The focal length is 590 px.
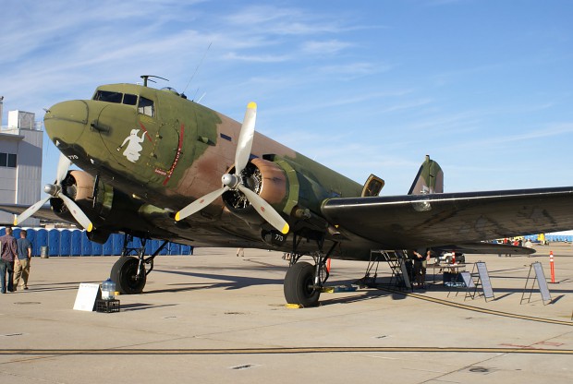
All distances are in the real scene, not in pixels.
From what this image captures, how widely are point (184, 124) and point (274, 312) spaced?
5.50 metres

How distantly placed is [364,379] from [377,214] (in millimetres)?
9311

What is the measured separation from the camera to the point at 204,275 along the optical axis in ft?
95.1

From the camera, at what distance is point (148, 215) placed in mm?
19188

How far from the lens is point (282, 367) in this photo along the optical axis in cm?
830

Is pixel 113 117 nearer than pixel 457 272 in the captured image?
Yes

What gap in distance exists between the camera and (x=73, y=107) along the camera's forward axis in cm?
1414

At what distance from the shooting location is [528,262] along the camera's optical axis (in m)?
50.8

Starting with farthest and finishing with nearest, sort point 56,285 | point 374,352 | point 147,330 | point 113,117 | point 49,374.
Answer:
1. point 56,285
2. point 113,117
3. point 147,330
4. point 374,352
5. point 49,374

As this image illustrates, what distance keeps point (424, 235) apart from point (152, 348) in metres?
11.6

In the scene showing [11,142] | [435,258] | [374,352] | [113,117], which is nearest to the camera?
[374,352]

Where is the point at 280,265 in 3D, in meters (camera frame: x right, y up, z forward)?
(-0.42, -5.11, 41.06)

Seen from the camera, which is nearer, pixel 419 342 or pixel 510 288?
pixel 419 342

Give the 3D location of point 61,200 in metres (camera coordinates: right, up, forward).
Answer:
(-6.92, -0.27, 18.16)

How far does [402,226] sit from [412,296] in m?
3.45

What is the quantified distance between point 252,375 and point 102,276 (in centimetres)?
2132

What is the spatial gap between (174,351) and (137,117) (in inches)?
292

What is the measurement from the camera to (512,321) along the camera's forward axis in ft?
45.5

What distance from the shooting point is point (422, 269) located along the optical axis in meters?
24.2

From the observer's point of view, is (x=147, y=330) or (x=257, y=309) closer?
(x=147, y=330)

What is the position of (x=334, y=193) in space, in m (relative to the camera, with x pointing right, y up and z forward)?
(1.48, -0.04, 18.38)

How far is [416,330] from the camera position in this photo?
12250 mm

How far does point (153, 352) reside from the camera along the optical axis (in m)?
9.30
